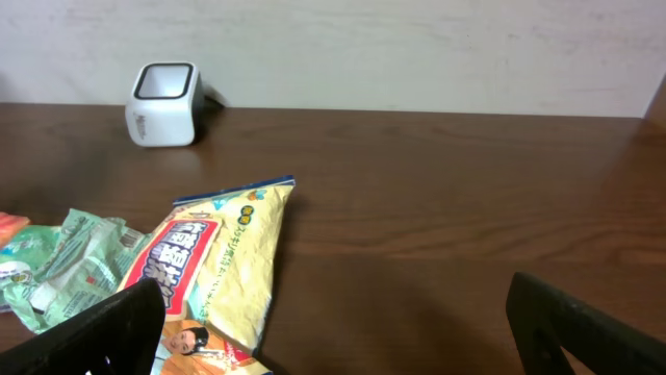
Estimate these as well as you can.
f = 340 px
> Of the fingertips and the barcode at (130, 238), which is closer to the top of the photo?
the barcode at (130, 238)
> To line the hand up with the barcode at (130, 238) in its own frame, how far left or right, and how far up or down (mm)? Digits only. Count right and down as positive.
[-176, 92]
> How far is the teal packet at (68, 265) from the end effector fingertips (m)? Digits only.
0.242
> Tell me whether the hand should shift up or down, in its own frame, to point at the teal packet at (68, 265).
down
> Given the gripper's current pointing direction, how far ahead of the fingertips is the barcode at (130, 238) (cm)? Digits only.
17.5
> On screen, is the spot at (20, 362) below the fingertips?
yes
